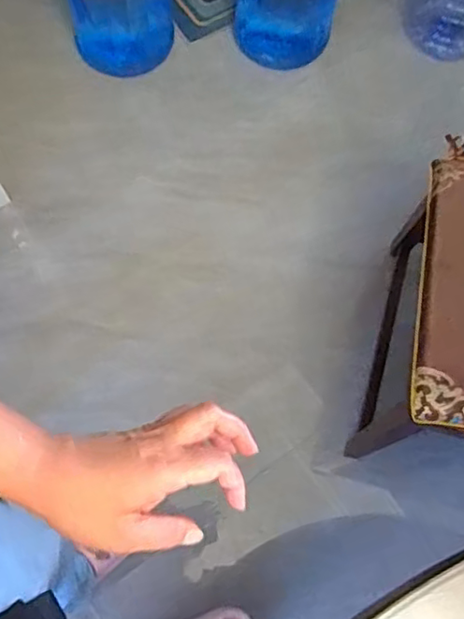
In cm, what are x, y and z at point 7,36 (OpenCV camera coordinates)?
(-63.8, -77.6, 170.9)

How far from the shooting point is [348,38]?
1.651m

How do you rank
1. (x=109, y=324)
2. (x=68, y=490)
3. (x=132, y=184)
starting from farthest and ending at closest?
(x=132, y=184)
(x=109, y=324)
(x=68, y=490)

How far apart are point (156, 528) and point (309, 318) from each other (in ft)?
3.279

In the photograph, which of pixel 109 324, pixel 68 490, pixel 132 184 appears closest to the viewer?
pixel 68 490

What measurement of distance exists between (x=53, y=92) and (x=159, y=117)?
29.3 cm

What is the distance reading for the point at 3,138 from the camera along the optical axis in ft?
4.963

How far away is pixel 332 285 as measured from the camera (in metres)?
1.388

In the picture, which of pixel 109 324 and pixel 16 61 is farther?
pixel 16 61

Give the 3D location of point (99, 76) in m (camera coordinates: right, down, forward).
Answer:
(-0.360, -0.638, 1.642)

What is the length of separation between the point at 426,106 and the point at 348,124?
20.0 cm

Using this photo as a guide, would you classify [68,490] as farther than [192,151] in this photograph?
No

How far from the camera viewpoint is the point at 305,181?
150.2cm

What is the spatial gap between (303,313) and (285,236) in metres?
0.199

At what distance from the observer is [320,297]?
1375mm

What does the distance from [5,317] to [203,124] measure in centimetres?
69.5

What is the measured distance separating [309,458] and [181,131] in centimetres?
87.7

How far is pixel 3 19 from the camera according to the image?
172.2cm

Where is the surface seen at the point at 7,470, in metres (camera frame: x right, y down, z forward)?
(-0.130, 0.093, 0.355)

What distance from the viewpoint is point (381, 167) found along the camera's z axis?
59.06 inches

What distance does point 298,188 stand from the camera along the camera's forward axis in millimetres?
1495

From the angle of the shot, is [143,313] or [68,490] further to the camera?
[143,313]

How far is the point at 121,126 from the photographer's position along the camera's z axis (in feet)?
5.170
